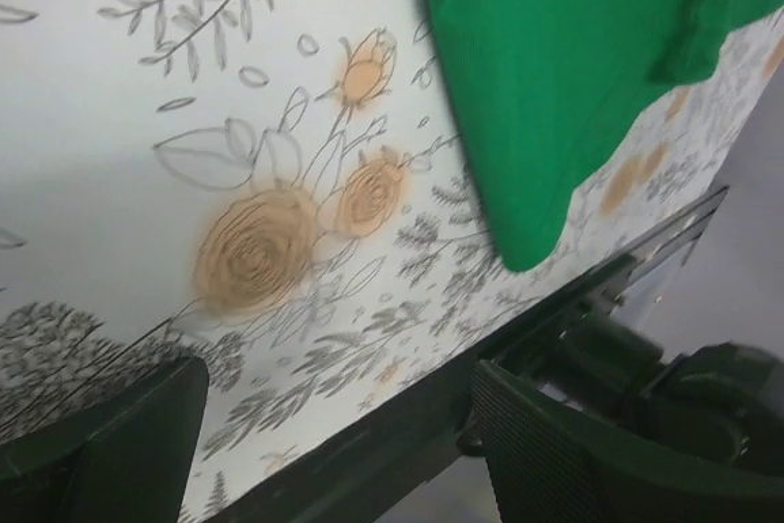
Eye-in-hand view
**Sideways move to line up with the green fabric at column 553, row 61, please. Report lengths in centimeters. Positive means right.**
7.3

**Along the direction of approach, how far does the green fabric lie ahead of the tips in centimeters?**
9.6

